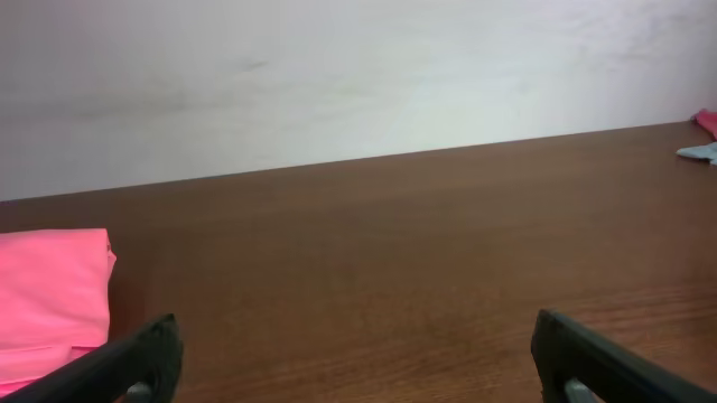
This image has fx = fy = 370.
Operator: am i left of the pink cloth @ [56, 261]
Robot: no
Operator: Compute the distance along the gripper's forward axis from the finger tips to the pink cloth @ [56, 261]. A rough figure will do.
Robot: 19 cm
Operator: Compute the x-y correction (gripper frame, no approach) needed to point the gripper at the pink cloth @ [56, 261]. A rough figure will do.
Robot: left by 27 cm, down by 12 cm
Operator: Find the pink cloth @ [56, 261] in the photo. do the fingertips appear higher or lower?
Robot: lower
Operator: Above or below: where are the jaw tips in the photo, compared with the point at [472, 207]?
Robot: below
